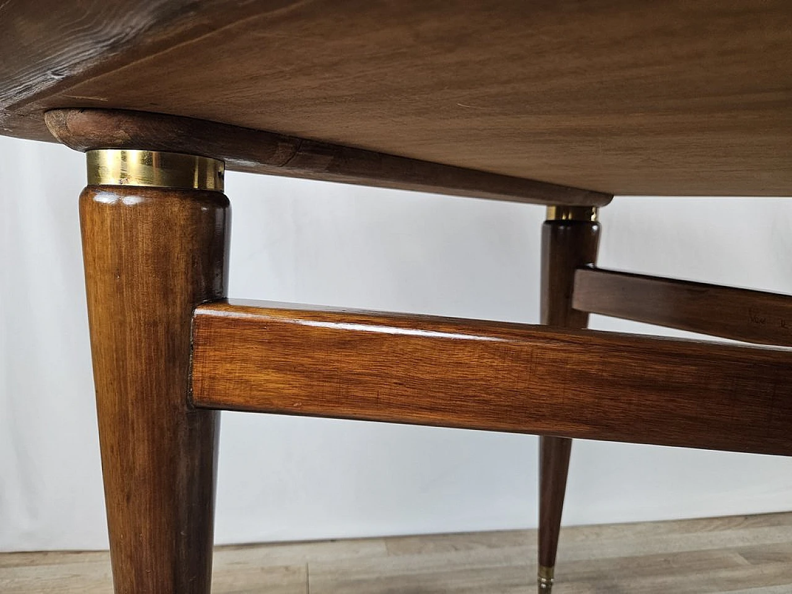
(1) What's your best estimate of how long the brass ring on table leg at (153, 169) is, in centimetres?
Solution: 6.9 cm
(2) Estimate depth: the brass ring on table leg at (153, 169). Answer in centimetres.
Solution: 51.3 cm
